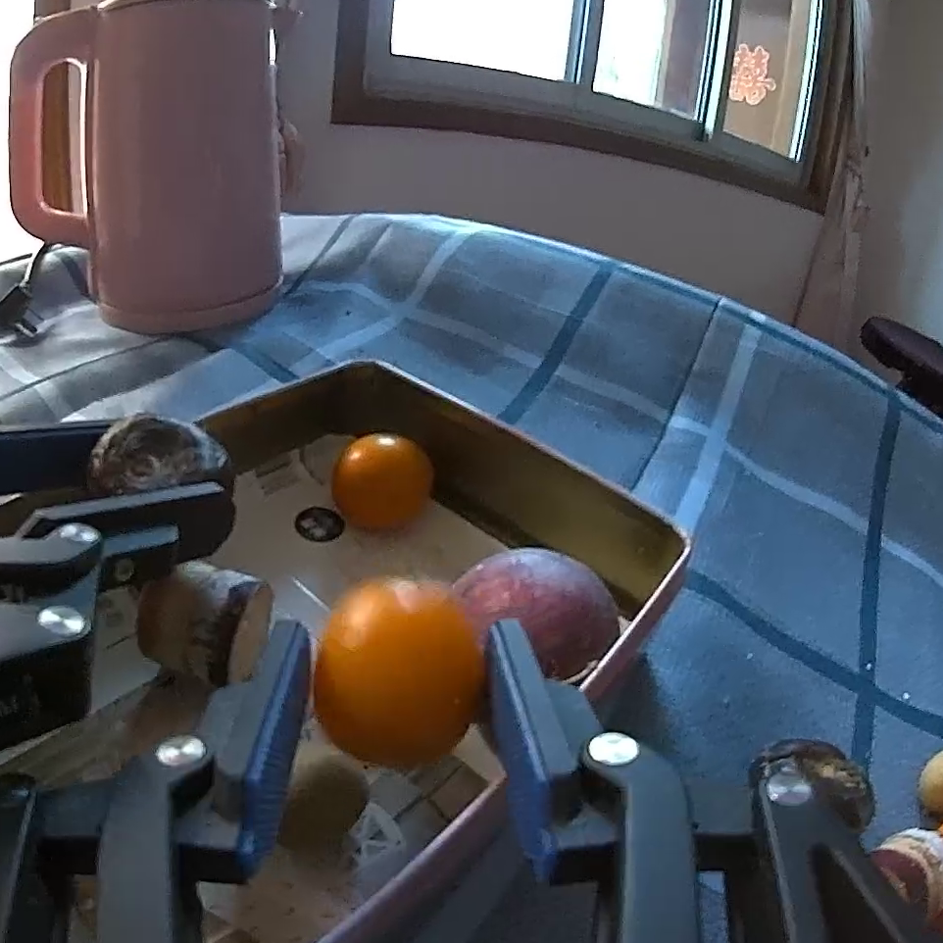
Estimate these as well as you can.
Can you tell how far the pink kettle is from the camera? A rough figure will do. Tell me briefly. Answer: The pink kettle appears at a camera distance of 33 centimeters.
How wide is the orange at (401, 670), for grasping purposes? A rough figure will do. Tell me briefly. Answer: To grasp the orange at (401, 670), the gripper must open about 3 centimeters.
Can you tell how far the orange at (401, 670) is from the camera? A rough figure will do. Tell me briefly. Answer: The camera is separated from the orange at (401, 670) by 10 centimeters.
